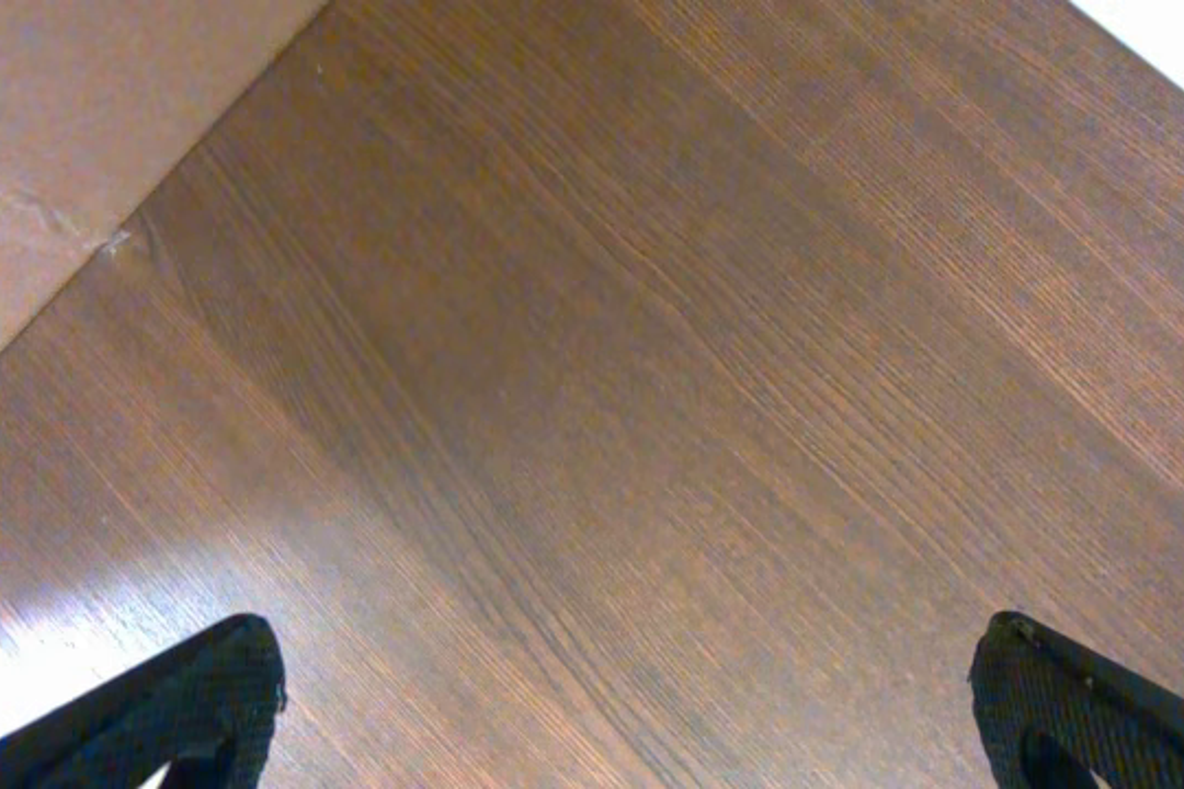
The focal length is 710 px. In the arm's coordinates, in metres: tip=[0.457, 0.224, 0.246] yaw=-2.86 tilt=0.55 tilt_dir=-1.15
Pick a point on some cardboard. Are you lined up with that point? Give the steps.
Cardboard: at (86, 86)
Spot straight below the gripper: (679, 512)
Offset right in the picture ≈ -0.278 m
Offset up in the picture ≈ 0.197 m
Picture right, in the arm's axes = (cos(yaw), sin(yaw)) = (cos(-2.86), sin(-2.86)) = (-0.961, -0.278)
Picture up, in the arm's axes = (-sin(yaw), cos(yaw)) = (0.278, -0.961)
Move = offset right × picture right + offset up × picture up = -0.278 × (-0.961, -0.278) + 0.197 × (0.278, -0.961) = (0.322, -0.112) m
Target = tip + move = (0.457, 0.224) + (0.322, -0.112) = (0.779, 0.112) m
Distance to move = √(0.322² + (-0.112)²) = 0.341 m
Lined up (within 0.02 m)? 0.341 ≥ 0.02, so no
